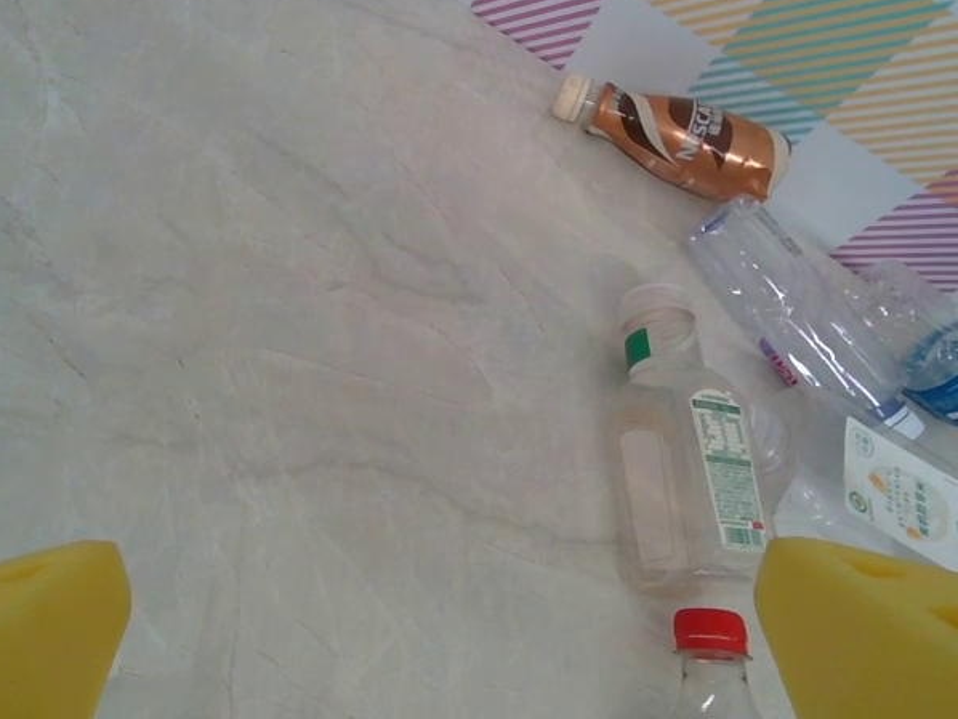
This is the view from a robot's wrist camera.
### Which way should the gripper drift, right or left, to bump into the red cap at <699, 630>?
right

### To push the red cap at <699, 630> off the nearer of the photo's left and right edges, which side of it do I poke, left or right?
left

